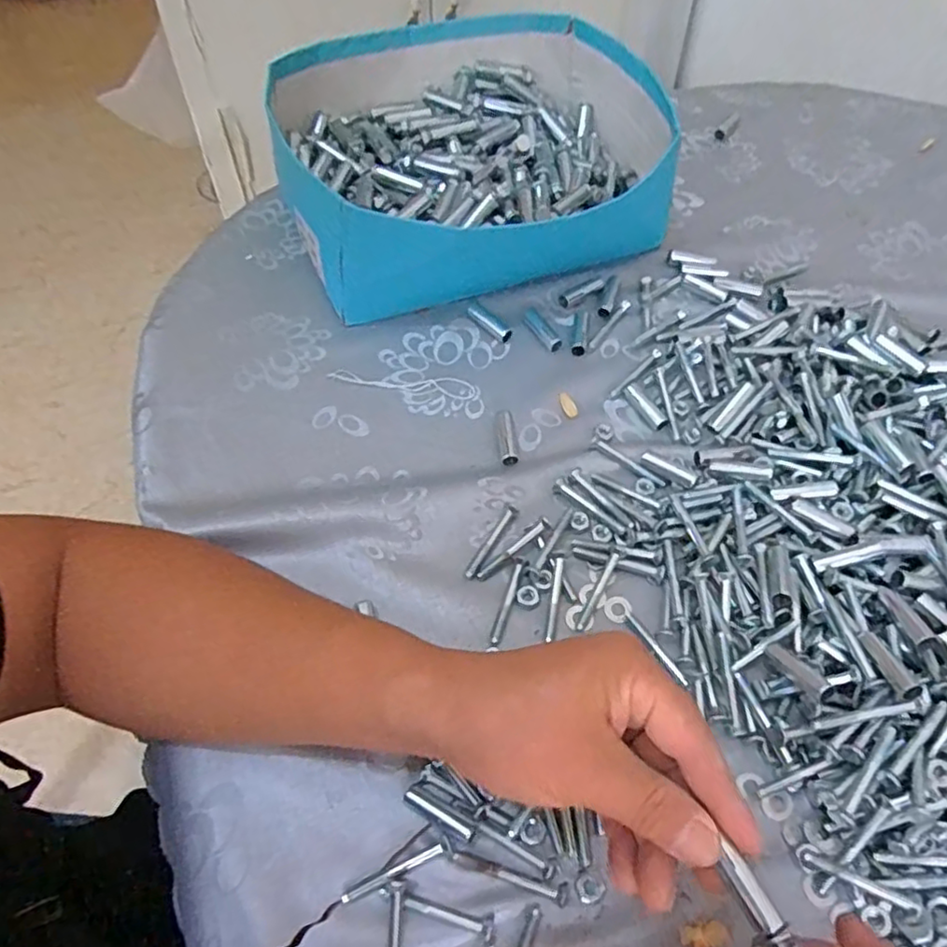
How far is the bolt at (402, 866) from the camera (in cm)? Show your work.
Opposite edges: (341, 902), (448, 842)
Physical size ≈ 5.9 cm
Size in pixels = √((448 − 341)² + (902 − 842)²) = 123 px
Focal length ≈ 650 px
Distance = focal length × physical size ÷ size in pixels = 650 × 5.9 ÷ 123 = 31.2 cm
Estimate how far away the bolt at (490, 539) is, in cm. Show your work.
Opposite edges: (514, 506), (467, 579)
Physical size ≈ 5.4 cm
Size in pixels = √((514 − 467)² + (579 − 506)²) = 87 px
Distance = focal length × physical size ÷ size in pixels = 650 × 5.4 ÷ 87 = 40.3 cm
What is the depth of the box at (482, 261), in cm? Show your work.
Opposite edges: (282, 199), (674, 104)
Physical size ≈ 33.0 cm
Size in pixels = √((674 − 282)² + (199 − 104)²) = 403 px
Distance = focal length × physical size ÷ size in pixels = 650 × 33.0 ÷ 403 = 53.2 cm
